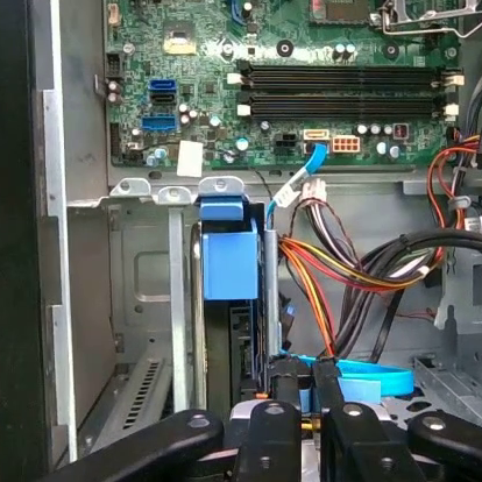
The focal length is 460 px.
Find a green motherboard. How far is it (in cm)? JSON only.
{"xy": [247, 52], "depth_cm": 32.1}
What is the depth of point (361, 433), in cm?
9.8
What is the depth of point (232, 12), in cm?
31.1
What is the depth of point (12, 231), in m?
0.158
